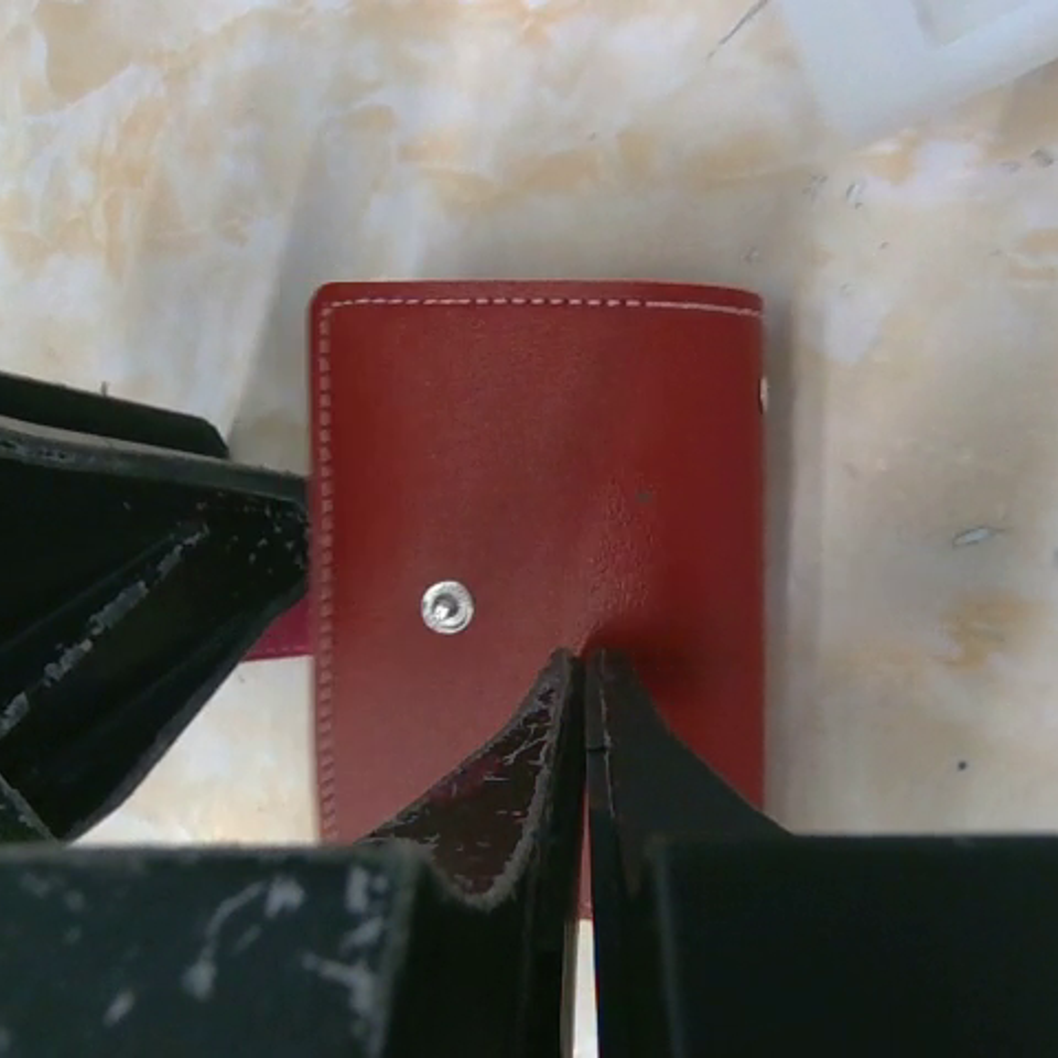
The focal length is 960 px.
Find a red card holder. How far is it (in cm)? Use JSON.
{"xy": [536, 408], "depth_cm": 15.2}
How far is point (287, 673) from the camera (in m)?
0.221
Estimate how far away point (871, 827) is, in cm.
16.0
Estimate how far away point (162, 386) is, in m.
0.236
